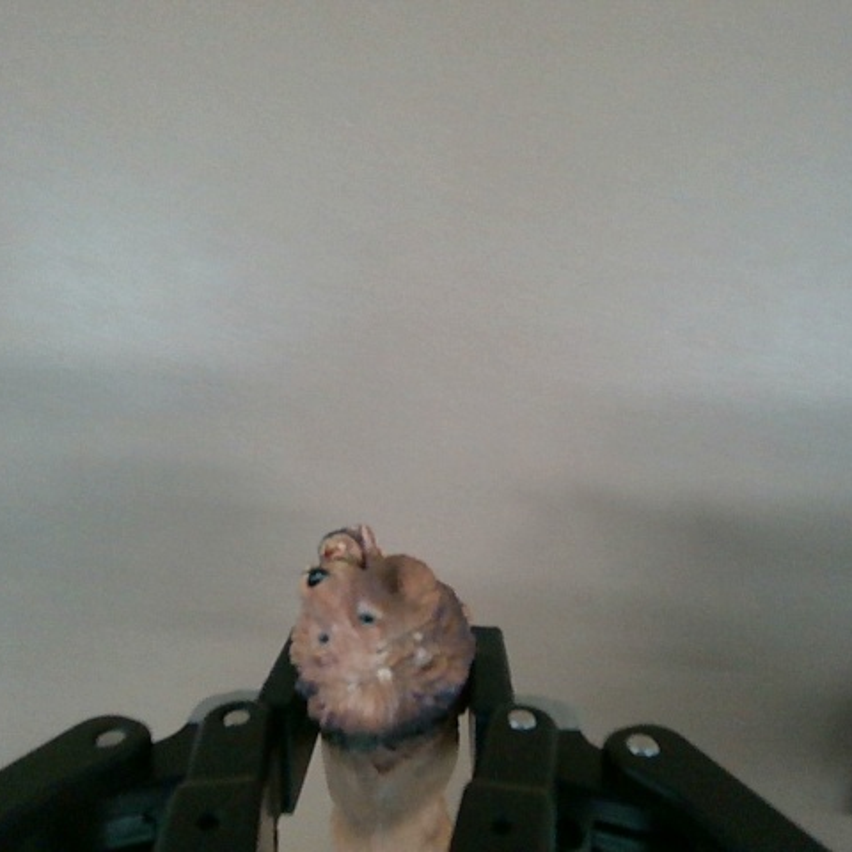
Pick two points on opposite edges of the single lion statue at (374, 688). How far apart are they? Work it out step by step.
Real span ≈ 3.0 cm
Endpoints: (297, 688), (464, 688)
Span in pixels = 464 - 297 = 167 px
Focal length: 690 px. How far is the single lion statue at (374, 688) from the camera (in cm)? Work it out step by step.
Distance from the camera = focal length * real span / span in pixels = 690 * 3.0 / 167 = 12.4 cm
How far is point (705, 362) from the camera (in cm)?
33.6
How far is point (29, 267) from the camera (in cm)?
34.4
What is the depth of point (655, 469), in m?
0.343
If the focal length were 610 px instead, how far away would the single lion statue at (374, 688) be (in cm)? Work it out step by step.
Distance from the camera = focal length * real span / span in pixels = 610 * 3.0 / 167 = 11.0 cm
